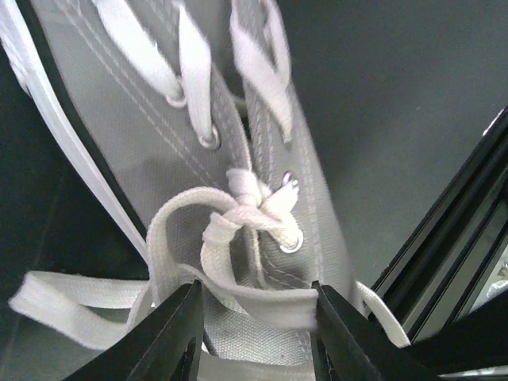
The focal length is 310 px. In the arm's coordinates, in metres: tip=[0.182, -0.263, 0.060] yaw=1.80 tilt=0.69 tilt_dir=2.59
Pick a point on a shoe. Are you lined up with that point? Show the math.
Shoe: pixel (122, 78)
Where the gripper would land if lowered straight down: (256, 300)
Gap right in the picture ≈ -0.036 m
Gap up in the picture ≈ 0.068 m
Picture right, in the arm's axes = (cos(yaw), sin(yaw)) = (cos(1.80), sin(1.80)) = (-0.227, 0.974)
Picture up, in the arm's axes = (-sin(yaw), cos(yaw)) = (-0.974, -0.227)
Move = gap right · picture right + gap up · picture up = -0.036 · (-0.227, 0.974) + 0.068 · (-0.974, -0.227) = (-0.058, -0.051) m
Target = tip + move = (0.182, -0.263) + (-0.058, -0.051) = (0.124, -0.314) m
Distance to move = √((-0.058)² + (-0.051)²) = 0.077 m
Lined up (within 0.02 m)? 0.077 ≥ 0.02, so no
